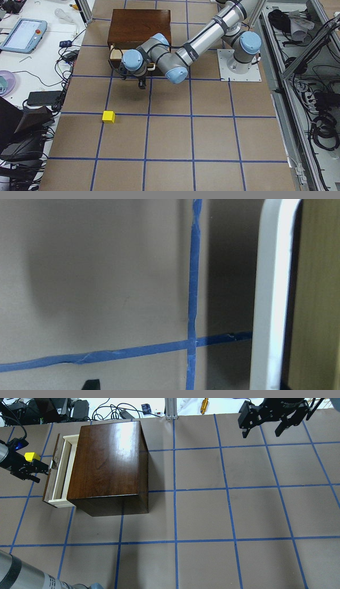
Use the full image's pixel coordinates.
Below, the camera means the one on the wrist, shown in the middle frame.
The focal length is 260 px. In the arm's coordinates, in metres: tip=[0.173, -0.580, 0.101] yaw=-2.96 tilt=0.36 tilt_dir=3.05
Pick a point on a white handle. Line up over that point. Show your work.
White handle: at (269, 293)
Going straight down, the gripper lands at: (135, 327)
Offset right in the image ≈ 0.039 m
Offset up in the image ≈ 0.058 m
Image right, in the arm's axes = (cos(yaw), sin(yaw)) = (cos(-2.96), sin(-2.96)) = (-0.984, -0.181)
Image up, in the arm's axes = (-sin(yaw), cos(yaw)) = (0.181, -0.984)
Move = offset right × image right + offset up × image up = 0.039 × (-0.984, -0.181) + 0.058 × (0.181, -0.984) = (-0.028, -0.064) m
Target = tip + move = (0.173, -0.580) + (-0.028, -0.064) = (0.145, -0.644) m
Length of the move = √((-0.028)² + (-0.064)²) = 0.070 m
Already lined up (within 0.02 m)? 0.070 ≥ 0.02, so no
